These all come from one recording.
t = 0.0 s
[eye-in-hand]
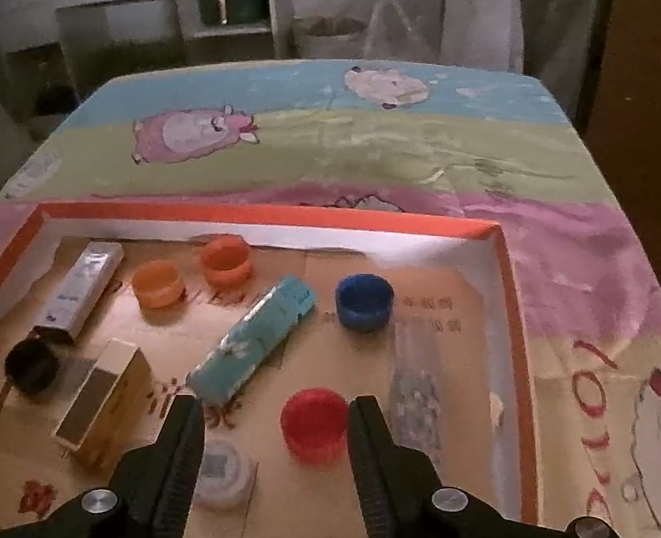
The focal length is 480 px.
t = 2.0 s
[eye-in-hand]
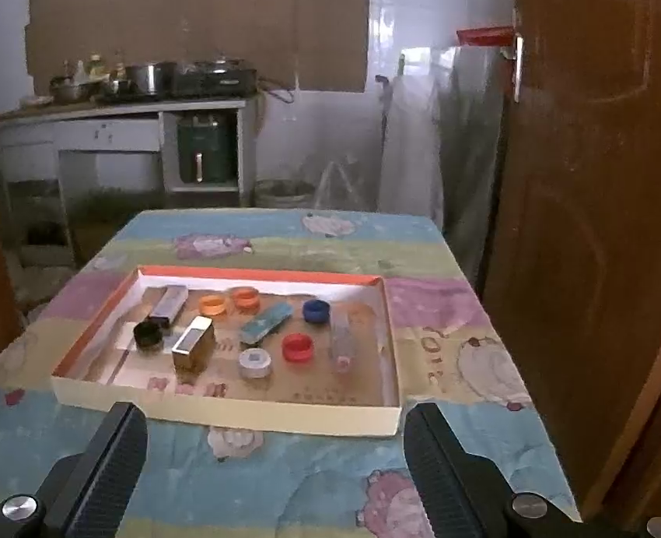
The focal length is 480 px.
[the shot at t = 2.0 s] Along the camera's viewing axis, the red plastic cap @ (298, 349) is 17.9 inches out.
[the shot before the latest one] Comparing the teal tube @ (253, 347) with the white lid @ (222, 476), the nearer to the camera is the white lid.
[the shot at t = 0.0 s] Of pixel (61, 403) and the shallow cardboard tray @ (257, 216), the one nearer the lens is pixel (61, 403).
